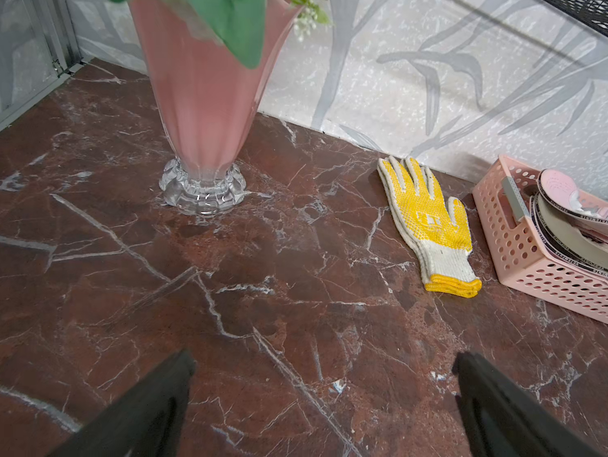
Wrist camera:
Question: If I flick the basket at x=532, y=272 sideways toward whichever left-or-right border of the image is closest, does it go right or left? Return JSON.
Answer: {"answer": "right"}

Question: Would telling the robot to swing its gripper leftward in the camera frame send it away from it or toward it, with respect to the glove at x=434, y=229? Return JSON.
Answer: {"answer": "away from it"}

